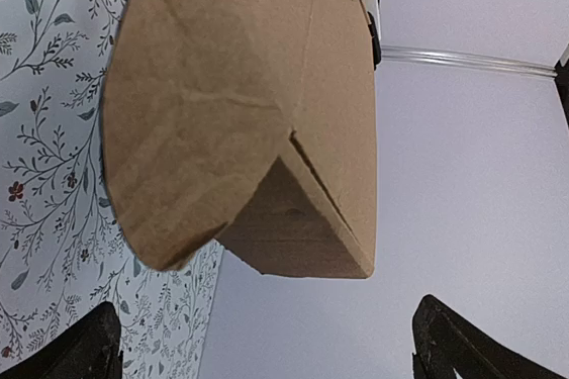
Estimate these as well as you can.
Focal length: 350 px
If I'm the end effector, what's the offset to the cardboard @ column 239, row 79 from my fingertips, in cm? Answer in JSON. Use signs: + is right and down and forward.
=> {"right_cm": -0.5, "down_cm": -7.3, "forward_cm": -0.5}
